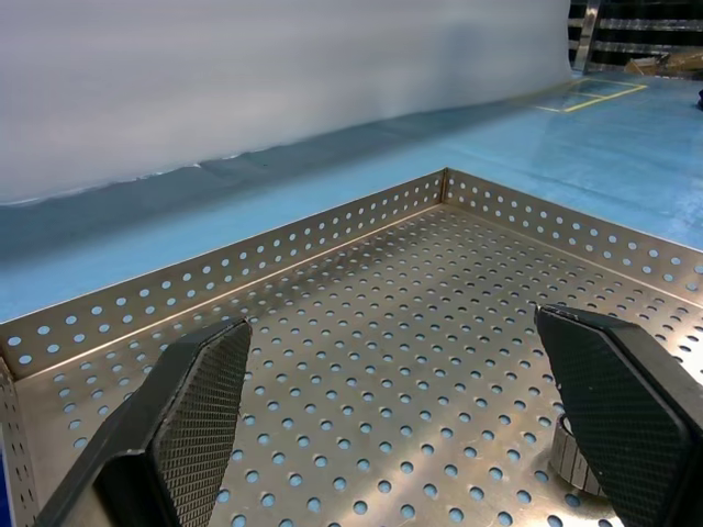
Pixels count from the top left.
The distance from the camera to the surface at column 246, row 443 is 0.233m.
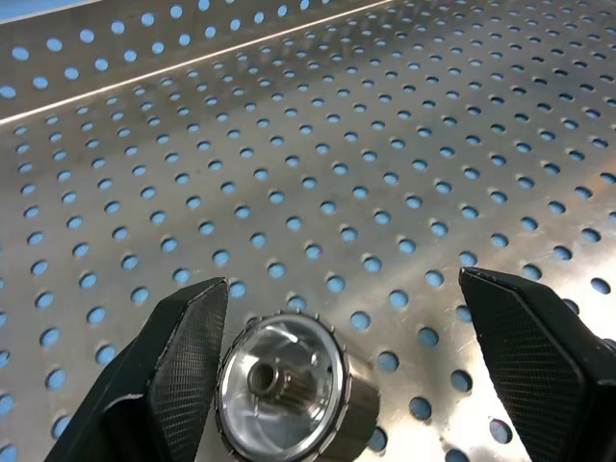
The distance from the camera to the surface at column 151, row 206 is 0.167m.
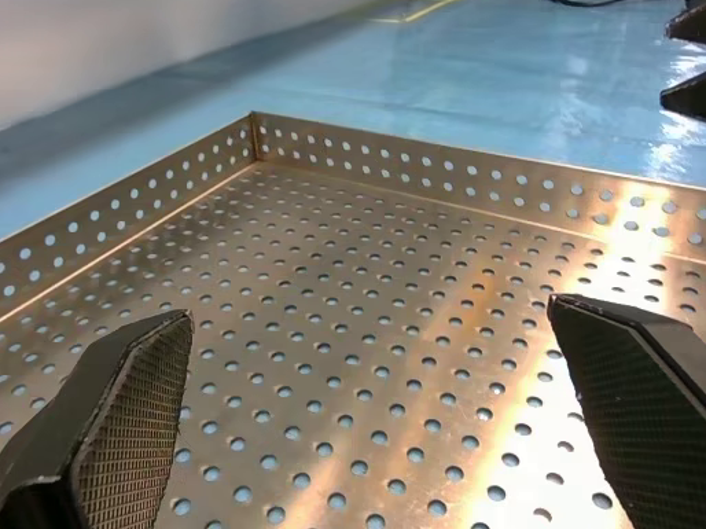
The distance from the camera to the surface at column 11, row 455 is 0.062m.
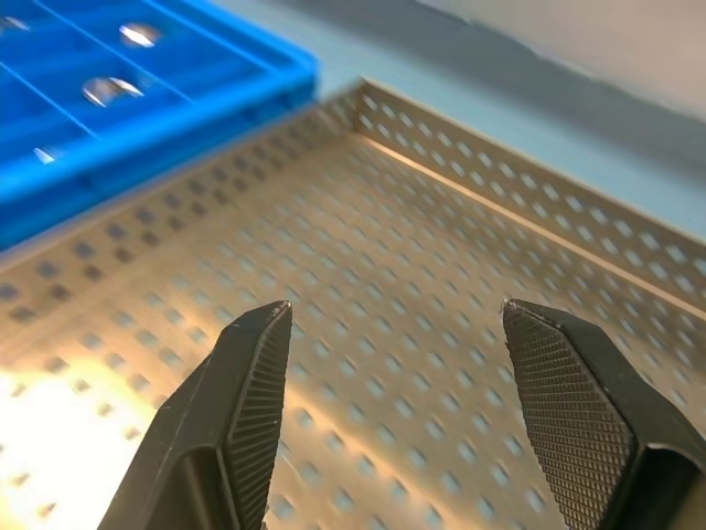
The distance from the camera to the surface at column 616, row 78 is 0.496m.
